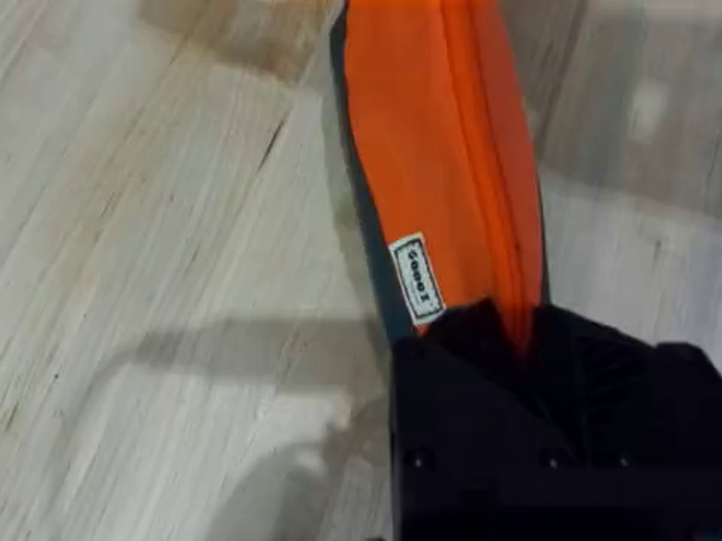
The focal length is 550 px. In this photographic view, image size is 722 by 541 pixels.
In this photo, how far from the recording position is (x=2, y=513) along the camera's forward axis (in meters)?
0.241

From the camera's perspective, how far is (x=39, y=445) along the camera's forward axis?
24.8cm

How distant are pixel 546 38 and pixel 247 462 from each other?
0.915 feet

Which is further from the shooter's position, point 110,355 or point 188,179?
point 188,179

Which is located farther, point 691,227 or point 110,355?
point 691,227

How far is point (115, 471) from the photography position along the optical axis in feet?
0.811

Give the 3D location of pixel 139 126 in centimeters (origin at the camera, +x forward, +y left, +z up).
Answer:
(28.5, 11.3, 7.3)

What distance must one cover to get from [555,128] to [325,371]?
182 millimetres

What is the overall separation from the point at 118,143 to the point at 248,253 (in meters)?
0.088

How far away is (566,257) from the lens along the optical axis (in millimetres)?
283

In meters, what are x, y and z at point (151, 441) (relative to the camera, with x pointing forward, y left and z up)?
(0.251, 0.095, -0.077)

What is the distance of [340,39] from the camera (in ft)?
0.982

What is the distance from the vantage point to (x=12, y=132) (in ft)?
0.919

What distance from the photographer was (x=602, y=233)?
287 millimetres

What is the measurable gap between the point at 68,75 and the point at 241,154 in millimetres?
98

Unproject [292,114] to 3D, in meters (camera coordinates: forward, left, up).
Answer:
(0.292, 0.036, 0.082)

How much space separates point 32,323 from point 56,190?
2.60 inches

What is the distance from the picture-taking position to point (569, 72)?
0.308 metres

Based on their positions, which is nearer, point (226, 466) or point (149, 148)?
point (226, 466)

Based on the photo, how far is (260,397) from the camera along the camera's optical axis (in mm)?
258

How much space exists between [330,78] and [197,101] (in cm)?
7.0
